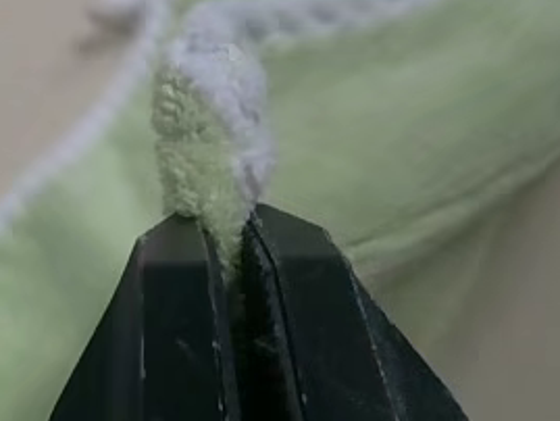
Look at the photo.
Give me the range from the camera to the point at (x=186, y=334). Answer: 69 mm
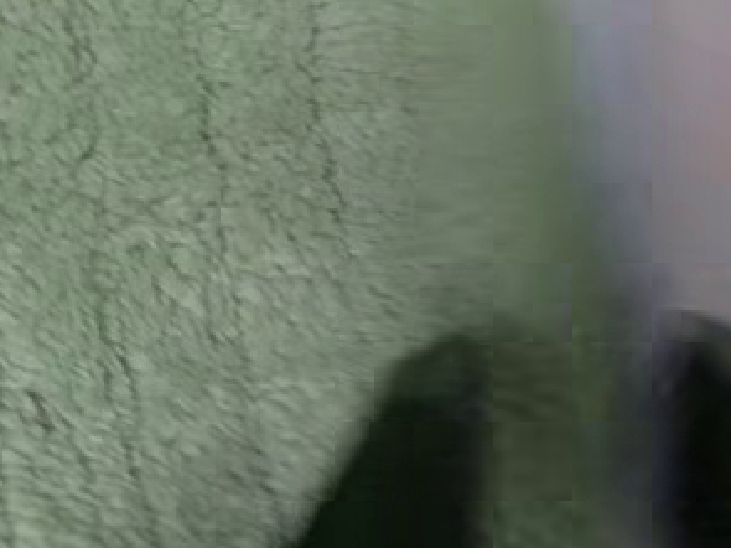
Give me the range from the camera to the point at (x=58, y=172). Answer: 101 mm
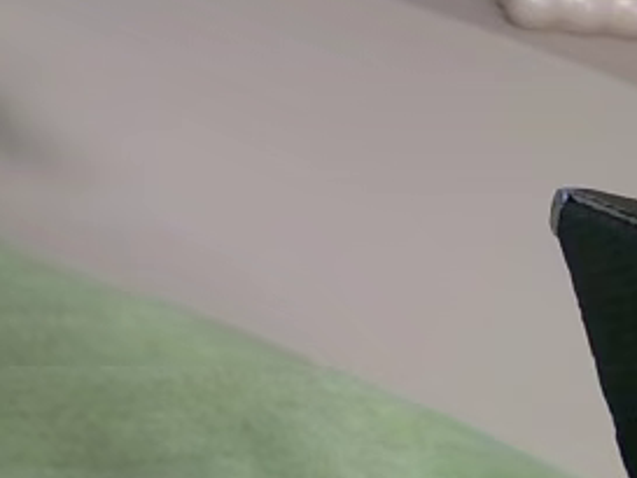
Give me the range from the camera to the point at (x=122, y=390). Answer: 233 mm
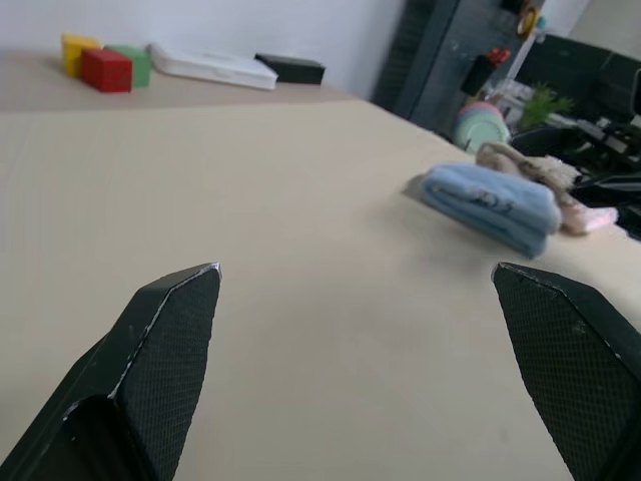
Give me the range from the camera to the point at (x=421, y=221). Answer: 424 mm
